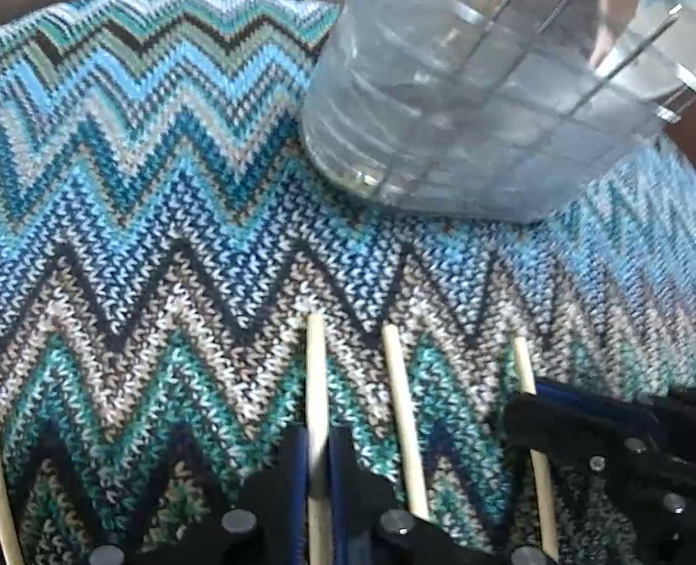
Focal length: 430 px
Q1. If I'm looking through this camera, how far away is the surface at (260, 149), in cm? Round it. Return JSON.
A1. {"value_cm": 17}

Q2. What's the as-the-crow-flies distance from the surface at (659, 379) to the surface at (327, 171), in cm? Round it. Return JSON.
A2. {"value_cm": 21}

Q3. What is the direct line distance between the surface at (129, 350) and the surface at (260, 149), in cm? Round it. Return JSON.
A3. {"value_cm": 9}

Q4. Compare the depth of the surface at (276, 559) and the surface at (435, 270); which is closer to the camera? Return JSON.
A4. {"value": "surface at (276, 559)"}

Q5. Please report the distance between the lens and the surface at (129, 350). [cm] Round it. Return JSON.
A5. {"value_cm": 12}

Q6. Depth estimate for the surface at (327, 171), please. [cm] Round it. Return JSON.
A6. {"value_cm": 16}

